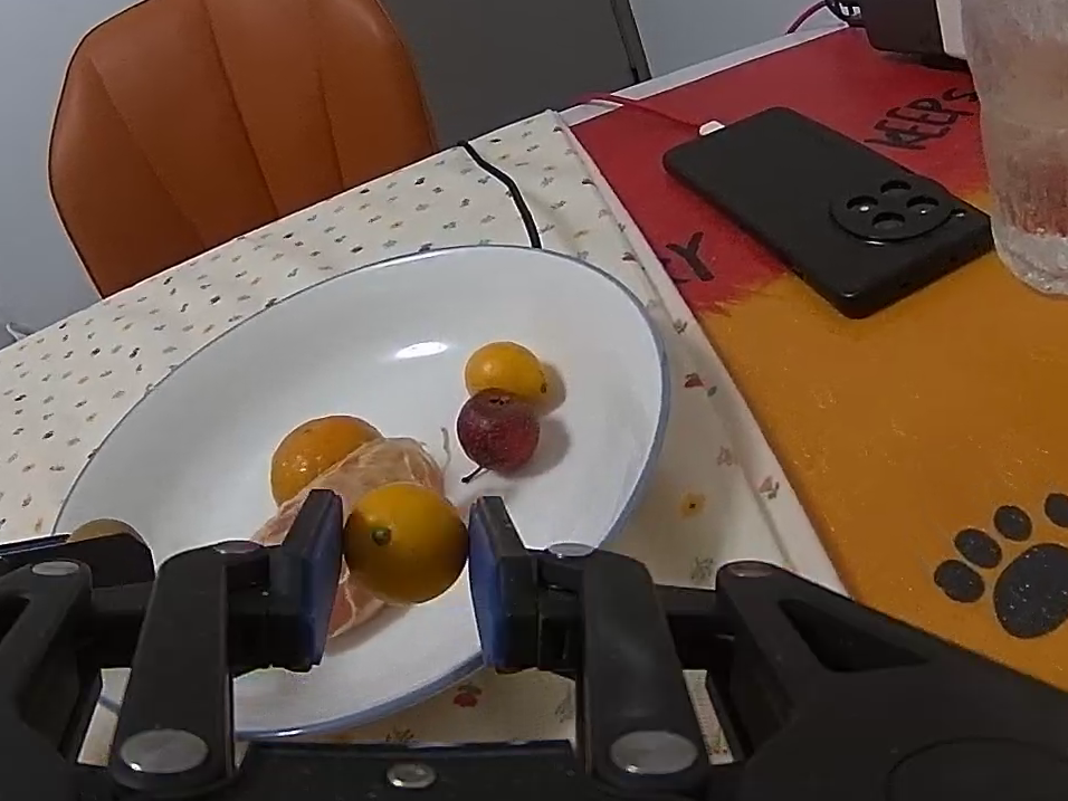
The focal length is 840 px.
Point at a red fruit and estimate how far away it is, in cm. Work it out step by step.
Pixel: (496, 425)
Opposite edges: (461, 407), (533, 452)
Size in pixels = √((533 - 461)² + (452 - 407)²) = 85 px
Actual size ≈ 2.6 cm
Distance from the camera = focal length × actual size / size in pixels = 840 × 2.6 / 85 = 25.7 cm
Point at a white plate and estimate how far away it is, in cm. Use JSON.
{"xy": [378, 344], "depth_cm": 32.5}
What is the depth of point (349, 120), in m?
0.937
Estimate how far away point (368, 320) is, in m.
0.329
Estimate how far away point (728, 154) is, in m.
0.369
